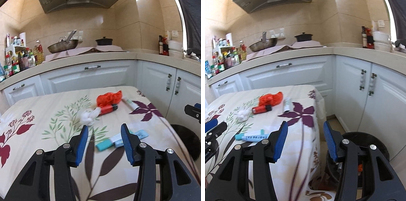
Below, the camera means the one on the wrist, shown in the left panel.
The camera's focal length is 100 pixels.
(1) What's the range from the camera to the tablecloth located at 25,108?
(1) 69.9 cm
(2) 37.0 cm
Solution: (2)
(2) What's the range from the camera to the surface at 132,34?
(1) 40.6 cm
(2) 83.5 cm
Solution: (2)
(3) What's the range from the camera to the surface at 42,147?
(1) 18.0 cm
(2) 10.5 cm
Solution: (1)
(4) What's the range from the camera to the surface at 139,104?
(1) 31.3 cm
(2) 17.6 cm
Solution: (1)
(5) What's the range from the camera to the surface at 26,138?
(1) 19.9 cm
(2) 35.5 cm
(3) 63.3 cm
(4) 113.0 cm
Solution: (1)
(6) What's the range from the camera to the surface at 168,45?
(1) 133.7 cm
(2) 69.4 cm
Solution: (2)
